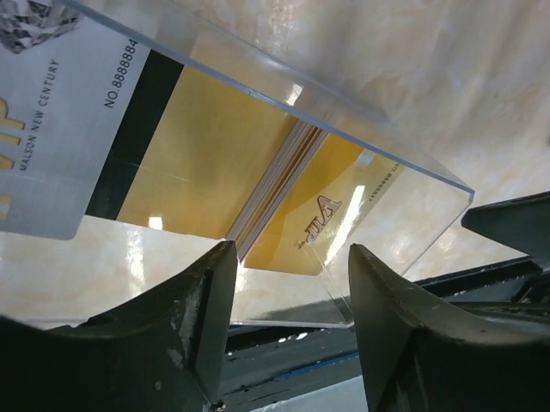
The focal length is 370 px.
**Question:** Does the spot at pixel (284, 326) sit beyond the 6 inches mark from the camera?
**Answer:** Yes.

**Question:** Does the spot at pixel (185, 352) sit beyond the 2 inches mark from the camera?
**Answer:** Yes.

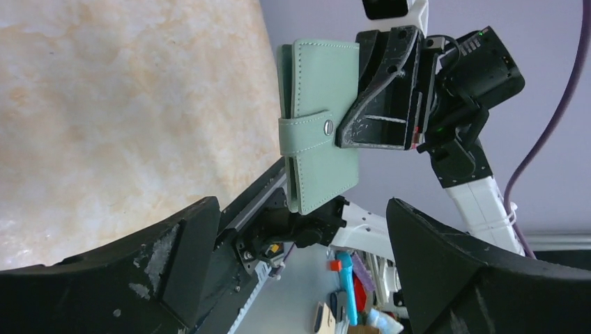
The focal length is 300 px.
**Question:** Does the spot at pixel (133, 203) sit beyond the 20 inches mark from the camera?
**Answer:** No.

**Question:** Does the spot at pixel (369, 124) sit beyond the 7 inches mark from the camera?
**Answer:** Yes.

